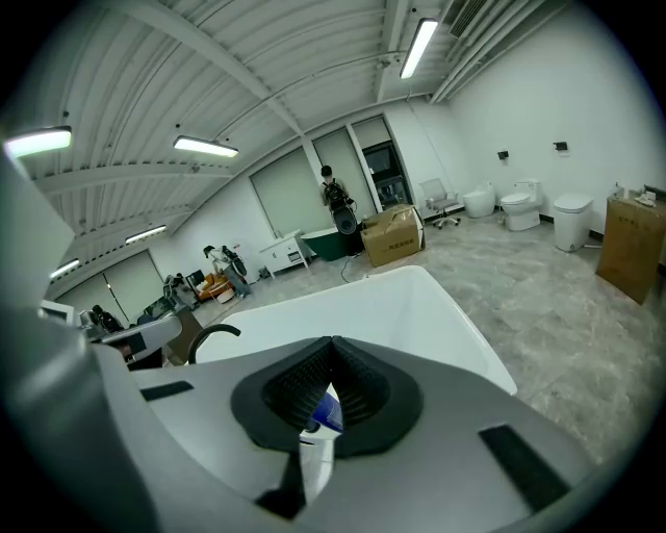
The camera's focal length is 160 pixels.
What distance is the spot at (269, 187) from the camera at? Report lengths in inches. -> 136.2 inches.
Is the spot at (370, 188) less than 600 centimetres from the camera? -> Yes.
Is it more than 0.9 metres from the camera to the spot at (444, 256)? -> Yes.
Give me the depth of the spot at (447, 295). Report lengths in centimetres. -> 48.7 centimetres.
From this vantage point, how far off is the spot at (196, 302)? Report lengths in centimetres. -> 434.4 centimetres.
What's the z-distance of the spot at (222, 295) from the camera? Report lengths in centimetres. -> 343.8 centimetres.
